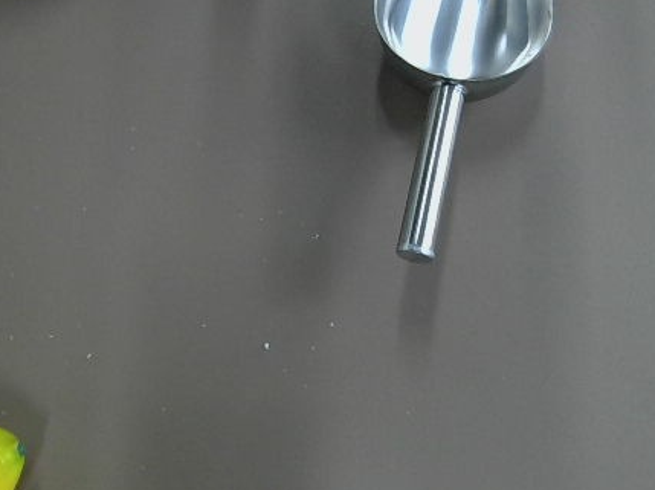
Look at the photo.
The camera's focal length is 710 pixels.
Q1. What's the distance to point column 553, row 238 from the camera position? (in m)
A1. Depth: 0.387 meters.

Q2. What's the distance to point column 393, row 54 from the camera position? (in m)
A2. Depth: 0.366 meters.

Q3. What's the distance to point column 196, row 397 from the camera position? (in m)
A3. Depth: 0.388 meters.

